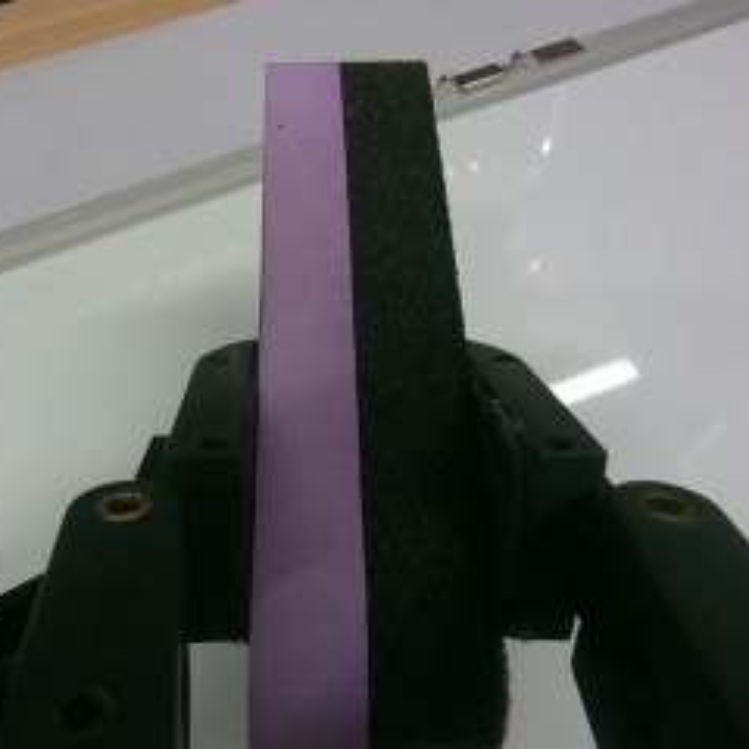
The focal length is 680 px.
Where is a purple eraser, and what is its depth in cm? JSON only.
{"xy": [310, 597], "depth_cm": 7.3}
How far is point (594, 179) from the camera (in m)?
0.22
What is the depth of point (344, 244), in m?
0.09
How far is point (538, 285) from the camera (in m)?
0.20
